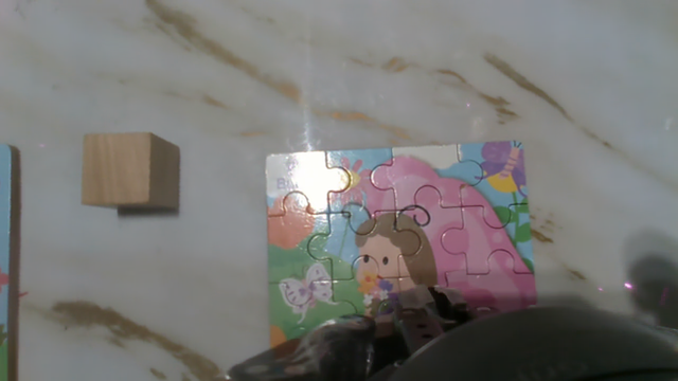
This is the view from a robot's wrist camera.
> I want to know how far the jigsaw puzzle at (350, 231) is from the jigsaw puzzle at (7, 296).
6.3 inches
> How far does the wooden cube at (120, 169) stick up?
1.1 inches
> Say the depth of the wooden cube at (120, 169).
7.9 inches
